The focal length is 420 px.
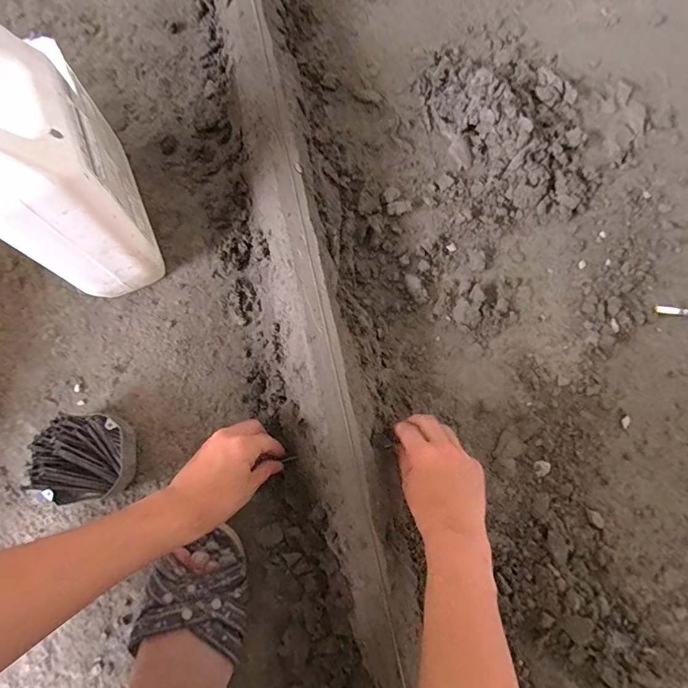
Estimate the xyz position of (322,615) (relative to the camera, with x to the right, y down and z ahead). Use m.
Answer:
(-0.023, 0.286, 0.441)

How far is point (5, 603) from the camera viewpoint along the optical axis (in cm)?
24.8

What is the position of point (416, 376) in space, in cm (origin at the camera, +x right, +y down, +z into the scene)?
(8.9, 4.1, 51.5)

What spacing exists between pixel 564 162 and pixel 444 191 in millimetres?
171

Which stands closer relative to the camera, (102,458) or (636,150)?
(102,458)

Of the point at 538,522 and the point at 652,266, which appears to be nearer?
the point at 538,522

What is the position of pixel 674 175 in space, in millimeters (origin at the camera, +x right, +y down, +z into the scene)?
(463, -236, 587)

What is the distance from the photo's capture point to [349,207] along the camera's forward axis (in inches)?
21.88

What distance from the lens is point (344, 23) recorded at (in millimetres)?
627

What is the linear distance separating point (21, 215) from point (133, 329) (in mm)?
209

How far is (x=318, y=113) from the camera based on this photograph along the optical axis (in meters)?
0.585

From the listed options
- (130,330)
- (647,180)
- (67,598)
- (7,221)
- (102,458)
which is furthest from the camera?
(647,180)

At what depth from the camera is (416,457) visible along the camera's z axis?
39.6cm

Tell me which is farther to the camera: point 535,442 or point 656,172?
point 656,172

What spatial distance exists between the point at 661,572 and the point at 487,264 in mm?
406

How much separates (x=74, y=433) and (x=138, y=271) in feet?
0.619

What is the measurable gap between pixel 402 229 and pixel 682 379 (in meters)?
0.398

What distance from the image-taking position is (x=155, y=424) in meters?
0.495

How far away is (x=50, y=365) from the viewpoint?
50.7cm

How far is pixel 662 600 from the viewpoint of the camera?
1.513 feet

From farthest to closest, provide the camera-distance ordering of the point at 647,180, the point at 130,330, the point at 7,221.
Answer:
the point at 647,180 → the point at 130,330 → the point at 7,221

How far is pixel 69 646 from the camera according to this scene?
44.2 centimetres

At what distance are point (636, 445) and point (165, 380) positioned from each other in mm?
572
